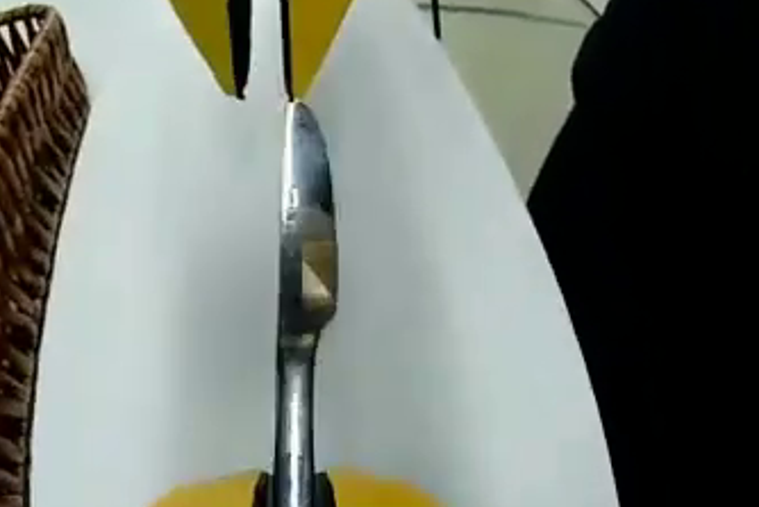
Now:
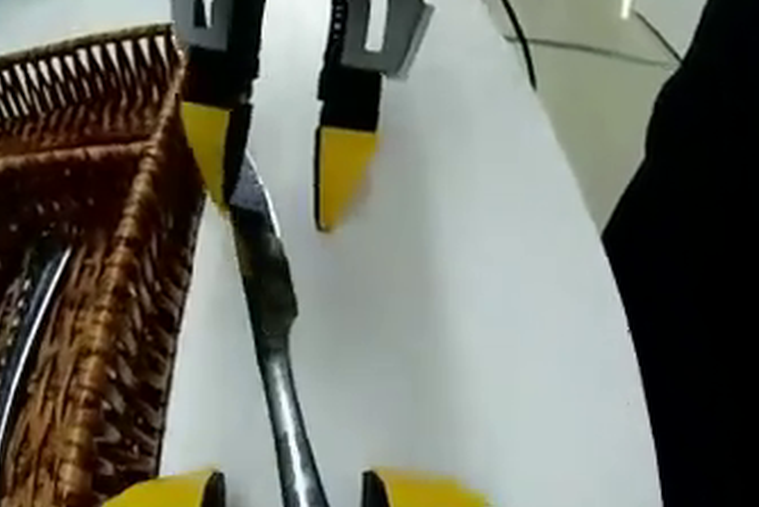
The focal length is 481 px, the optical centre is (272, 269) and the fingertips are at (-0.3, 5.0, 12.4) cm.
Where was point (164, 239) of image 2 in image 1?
[9, 246]
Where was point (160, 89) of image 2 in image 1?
[12, 78]
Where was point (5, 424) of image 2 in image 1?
out of view
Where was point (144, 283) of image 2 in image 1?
out of view
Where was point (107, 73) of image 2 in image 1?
out of view
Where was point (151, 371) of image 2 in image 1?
[5, 399]
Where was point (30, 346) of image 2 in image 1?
out of view
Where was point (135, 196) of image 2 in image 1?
out of view
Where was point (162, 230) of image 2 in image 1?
[4, 235]
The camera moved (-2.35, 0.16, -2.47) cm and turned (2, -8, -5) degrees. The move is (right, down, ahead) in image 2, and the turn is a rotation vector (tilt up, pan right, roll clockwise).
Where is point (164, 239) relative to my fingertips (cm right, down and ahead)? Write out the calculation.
Same point in image 1: (9, 246)
Lens distortion: too large to triangulate
Depth: about 16.9 cm
Right of the camera = (x - centre x) * depth / focal length = (164 - 272) * 16.9 / 481 = -3.8 cm
Down from the camera = (y - centre y) * depth / focal length = (239 - 269) * 16.9 / 481 = -1.1 cm
Offset = (right, down, depth) - fingertips = (-3.8, -1.1, 16.9) - (-0.3, 5.0, 12.4) = (-3.5, -6.1, 4.5) cm
If I closed now, would that point be between the fingertips? no
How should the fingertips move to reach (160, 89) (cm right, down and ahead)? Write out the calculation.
Same point in image 1: (12, 78)
Lens distortion: too large to triangulate
Depth: about 24.8 cm
Right of the camera: about -6.3 cm
Down from the camera: about -10.0 cm
Offset = (right, down, depth) - fingertips = (-6.3, -10.0, 24.8) - (-0.3, 5.0, 12.4) = (-6.0, -15.0, 12.4) cm
If I closed now, would that point be between the fingertips? no
